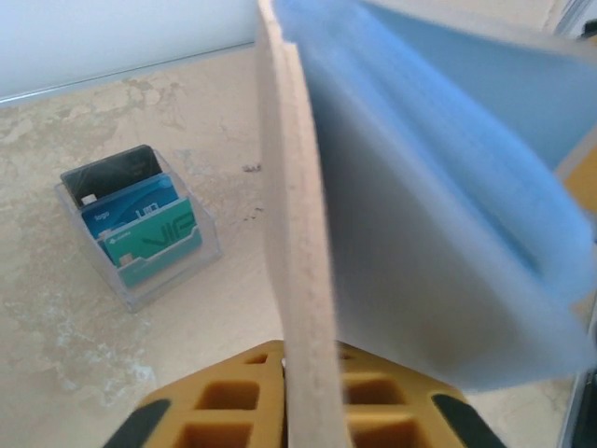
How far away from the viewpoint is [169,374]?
29.9 centimetres

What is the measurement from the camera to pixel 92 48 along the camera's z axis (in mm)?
593

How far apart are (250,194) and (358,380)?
0.397 m

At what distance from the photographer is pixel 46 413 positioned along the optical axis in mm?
264

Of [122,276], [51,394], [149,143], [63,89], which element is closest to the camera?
[51,394]

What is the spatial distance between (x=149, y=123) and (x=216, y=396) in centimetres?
50.3

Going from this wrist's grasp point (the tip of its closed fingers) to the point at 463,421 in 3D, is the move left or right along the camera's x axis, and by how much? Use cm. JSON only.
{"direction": "right", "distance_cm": 2.5}

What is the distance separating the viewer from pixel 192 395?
0.065 m

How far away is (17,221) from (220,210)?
0.668 feet

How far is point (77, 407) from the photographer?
10.65 inches

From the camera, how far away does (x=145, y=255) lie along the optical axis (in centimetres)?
33.9

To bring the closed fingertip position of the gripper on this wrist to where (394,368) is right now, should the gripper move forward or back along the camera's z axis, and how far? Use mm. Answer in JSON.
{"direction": "back", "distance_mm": 21}

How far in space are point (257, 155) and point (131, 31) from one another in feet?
1.148

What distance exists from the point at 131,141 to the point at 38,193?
12.9 centimetres

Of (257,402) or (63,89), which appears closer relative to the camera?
(257,402)

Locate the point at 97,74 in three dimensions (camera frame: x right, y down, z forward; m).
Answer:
(-0.341, -0.254, 0.621)

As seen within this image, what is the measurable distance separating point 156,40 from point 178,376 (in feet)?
2.011

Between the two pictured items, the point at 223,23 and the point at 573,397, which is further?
the point at 223,23

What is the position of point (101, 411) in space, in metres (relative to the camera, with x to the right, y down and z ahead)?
(-0.147, 0.143, 0.272)

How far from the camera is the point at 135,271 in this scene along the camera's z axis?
33.1 centimetres

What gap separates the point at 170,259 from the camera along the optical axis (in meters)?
0.356

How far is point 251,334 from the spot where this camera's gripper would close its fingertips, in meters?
0.257

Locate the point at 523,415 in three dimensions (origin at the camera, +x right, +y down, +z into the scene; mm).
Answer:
(218, 184, 342)

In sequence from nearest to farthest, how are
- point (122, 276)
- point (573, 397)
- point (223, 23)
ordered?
point (122, 276) < point (573, 397) < point (223, 23)

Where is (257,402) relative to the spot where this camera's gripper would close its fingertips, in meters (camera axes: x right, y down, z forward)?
(-0.007, -0.003, -0.031)

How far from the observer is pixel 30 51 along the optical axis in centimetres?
53.2

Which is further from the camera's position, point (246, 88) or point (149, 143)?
point (246, 88)
